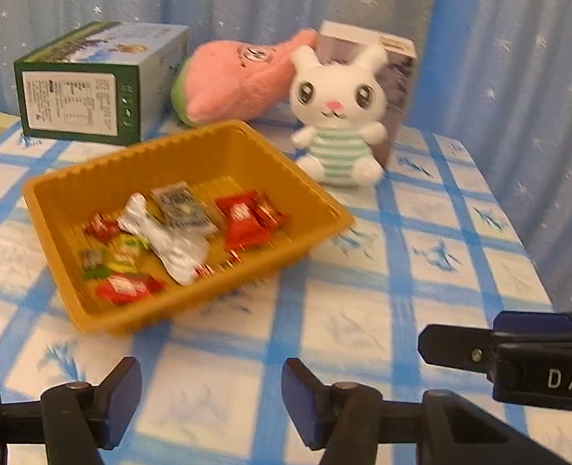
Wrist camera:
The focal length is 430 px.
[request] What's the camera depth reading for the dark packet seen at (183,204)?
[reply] 17.8 inches
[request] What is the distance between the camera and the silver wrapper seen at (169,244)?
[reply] 16.0 inches
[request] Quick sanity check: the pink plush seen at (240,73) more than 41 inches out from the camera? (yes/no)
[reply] no
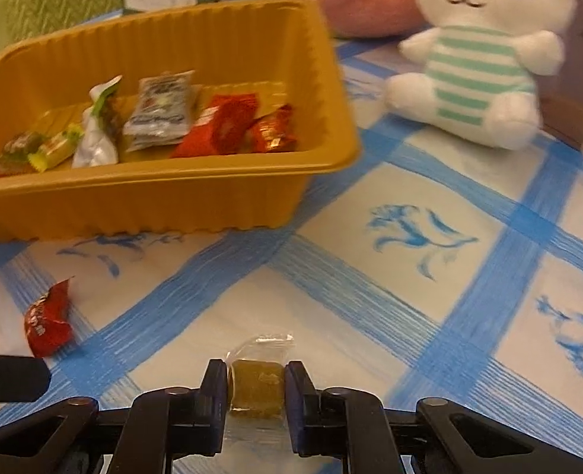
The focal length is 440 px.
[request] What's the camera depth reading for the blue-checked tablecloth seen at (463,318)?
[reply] 7.7 inches
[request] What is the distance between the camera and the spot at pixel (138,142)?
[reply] 10.7 inches
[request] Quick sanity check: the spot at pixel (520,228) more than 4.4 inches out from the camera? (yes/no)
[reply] yes
